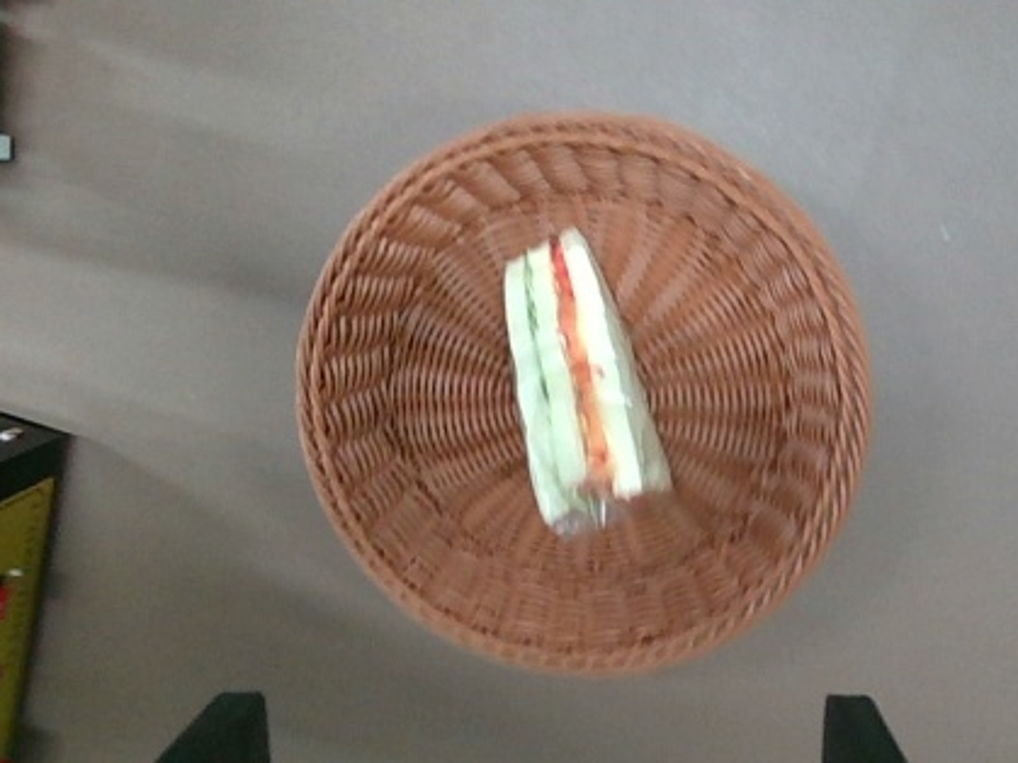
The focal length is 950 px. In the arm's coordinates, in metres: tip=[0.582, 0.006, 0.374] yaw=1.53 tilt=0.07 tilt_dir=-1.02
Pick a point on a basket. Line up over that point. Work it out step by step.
Basket: at (426, 543)
Going straight down, the gripper lands at: (627, 400)
Error right in the picture ≈ -0.117 m
Error up in the picture ≈ -0.097 m
Picture right, in the arm's axes = (cos(yaw), sin(yaw)) = (cos(1.53), sin(1.53)) = (0.041, 0.999)
Picture up, in the arm's axes = (-sin(yaw), cos(yaw)) = (-0.999, 0.041)
Move = error right · picture right + error up · picture up = -0.117 · (0.041, 0.999) + (-0.097) · (-0.999, 0.041) = (0.092, -0.121) m
New position = tip + move = (0.582, 0.006) + (0.092, -0.121) = (0.674, -0.115) m
Distance to move = √(0.092² + (-0.121)²) = 0.152 m
Lined up to begin with (within 0.02 m)? 0.152 ≥ 0.02, so no
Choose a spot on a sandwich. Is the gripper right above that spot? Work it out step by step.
Sandwich: at (581, 392)
Going straight down, the gripper lands at: (627, 400)
Error right in the picture ≈ -0.021 m
Error up in the picture ≈ 0.003 m
Picture right, in the arm's axes = (cos(yaw), sin(yaw)) = (cos(1.53), sin(1.53)) = (0.041, 0.999)
Picture up, in the arm's axes = (-sin(yaw), cos(yaw)) = (-0.999, 0.041)
Move = error right · picture right + error up · picture up = -0.021 · (0.041, 0.999) + 0.003 · (-0.999, 0.041) = (-0.004, -0.021) m
New position = tip + move = (0.582, 0.006) + (-0.004, -0.021) = (0.578, -0.015) m
Distance to move = √((-0.004)² + (-0.021)²) = 0.021 m
Lined up (within 0.02 m)? 0.021 ≥ 0.02, so no
